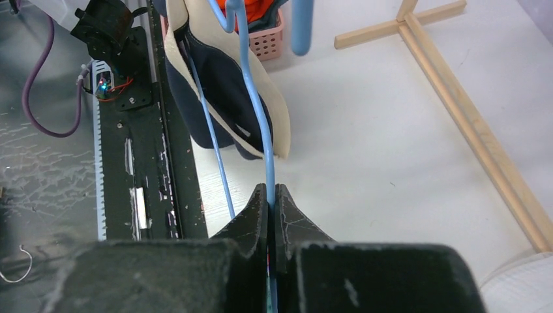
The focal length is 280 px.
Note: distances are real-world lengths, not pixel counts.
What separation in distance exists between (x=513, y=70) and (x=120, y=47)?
69.6 cm

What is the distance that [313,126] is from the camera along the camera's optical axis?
0.500 metres

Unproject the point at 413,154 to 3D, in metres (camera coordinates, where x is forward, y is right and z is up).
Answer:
(0.471, 0.232, 0.006)

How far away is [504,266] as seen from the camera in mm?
404

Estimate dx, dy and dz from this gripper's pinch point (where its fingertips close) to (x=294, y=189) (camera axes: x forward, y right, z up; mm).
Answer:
(313, 33, -35)

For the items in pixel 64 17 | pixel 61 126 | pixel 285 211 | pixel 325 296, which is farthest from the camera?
pixel 61 126

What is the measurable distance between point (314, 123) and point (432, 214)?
0.239m

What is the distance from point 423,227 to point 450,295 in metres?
0.459

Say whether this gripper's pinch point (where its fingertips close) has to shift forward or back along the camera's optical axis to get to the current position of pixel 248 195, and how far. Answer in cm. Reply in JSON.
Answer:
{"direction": "forward", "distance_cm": 31.4}

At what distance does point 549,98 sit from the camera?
491 mm

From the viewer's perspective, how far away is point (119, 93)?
0.535 m

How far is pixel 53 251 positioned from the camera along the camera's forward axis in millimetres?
447

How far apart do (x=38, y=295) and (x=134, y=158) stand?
24.6 centimetres

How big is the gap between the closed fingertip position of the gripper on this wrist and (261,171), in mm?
328

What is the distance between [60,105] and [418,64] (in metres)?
0.695

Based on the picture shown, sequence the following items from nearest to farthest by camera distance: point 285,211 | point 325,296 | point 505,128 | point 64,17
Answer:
1. point 325,296
2. point 285,211
3. point 64,17
4. point 505,128

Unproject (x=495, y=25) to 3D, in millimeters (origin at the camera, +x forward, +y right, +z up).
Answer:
(551, 436, 260)

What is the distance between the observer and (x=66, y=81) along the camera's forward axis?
0.565m

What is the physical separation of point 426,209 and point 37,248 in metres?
0.623

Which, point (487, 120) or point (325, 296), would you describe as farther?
point (487, 120)

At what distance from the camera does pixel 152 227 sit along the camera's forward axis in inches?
17.84

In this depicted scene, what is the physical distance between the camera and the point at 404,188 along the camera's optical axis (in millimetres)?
452

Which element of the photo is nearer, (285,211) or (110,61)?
(285,211)

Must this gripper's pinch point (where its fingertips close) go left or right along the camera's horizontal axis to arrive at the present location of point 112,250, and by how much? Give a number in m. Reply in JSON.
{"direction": "left", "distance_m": 0.018}

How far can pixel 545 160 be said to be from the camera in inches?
17.89

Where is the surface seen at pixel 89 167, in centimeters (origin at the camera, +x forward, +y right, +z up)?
(49.4, -32.8, -1.8)

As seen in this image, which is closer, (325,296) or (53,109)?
(325,296)
